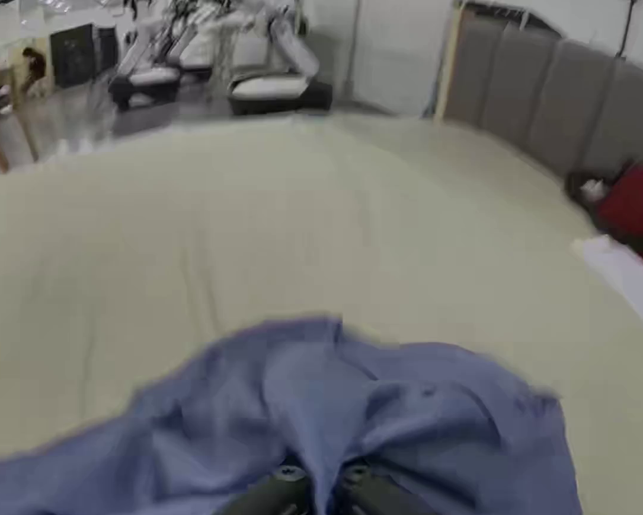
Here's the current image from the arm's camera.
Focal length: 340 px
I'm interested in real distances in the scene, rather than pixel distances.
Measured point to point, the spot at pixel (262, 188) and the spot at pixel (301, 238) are 12.9 cm apart.
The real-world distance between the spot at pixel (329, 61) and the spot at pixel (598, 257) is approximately 334.3 cm.
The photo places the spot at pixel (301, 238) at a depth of 34.6 cm.
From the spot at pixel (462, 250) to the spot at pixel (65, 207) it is 52.6 cm.
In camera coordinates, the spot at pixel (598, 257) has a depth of 38.4 cm.
